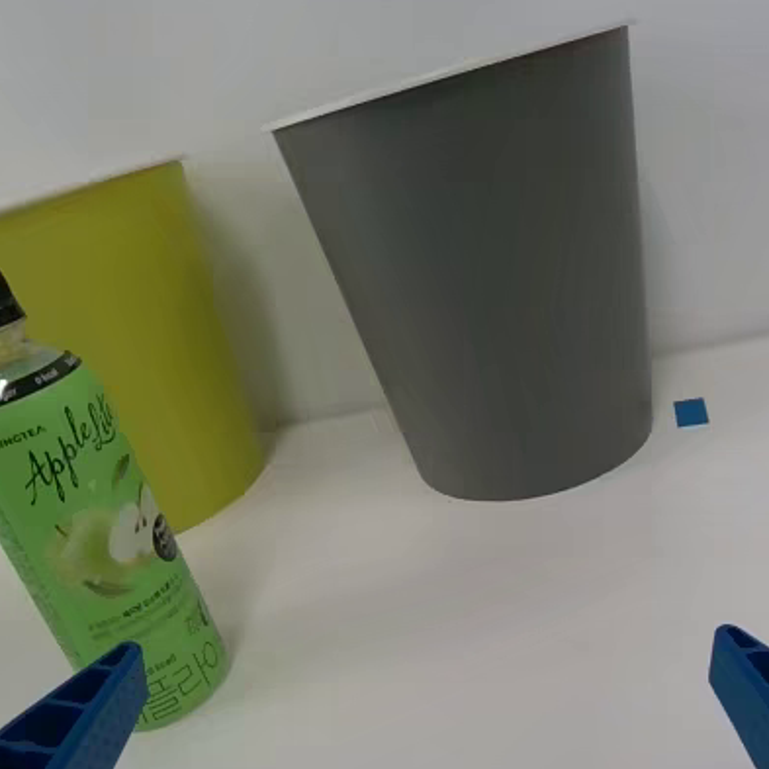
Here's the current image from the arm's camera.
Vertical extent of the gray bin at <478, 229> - 22.2 centimeters
